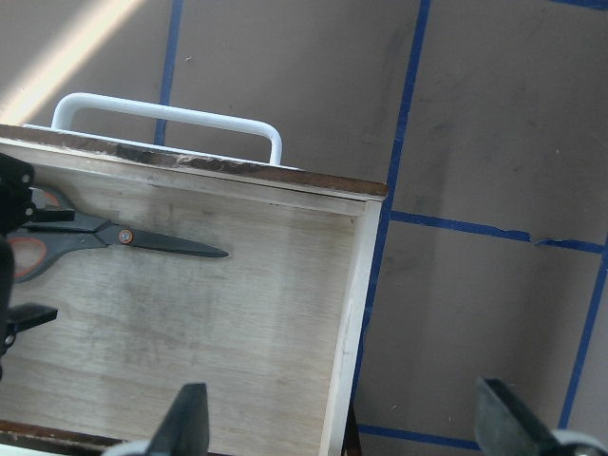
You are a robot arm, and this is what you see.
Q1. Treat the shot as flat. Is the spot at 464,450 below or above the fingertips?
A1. Below

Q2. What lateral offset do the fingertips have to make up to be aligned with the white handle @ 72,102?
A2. Left by 17.9 centimetres

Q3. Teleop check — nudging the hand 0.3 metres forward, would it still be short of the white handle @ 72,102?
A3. Nope

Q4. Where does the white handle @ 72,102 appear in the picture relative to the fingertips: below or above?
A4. Above

